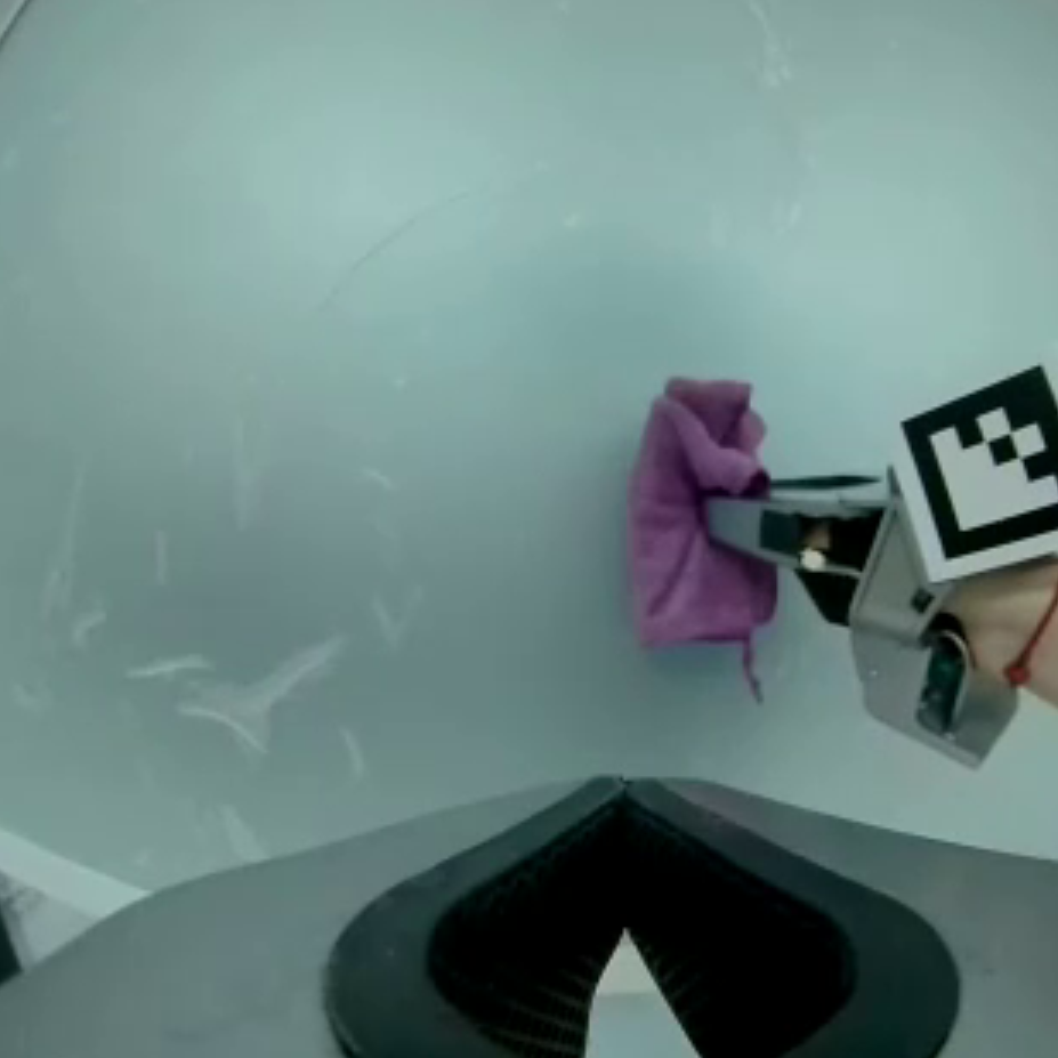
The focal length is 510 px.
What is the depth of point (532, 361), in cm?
28.5
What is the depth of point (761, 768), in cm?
31.0
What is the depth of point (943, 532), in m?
0.155
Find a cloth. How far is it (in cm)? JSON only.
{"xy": [693, 518], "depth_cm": 27.4}
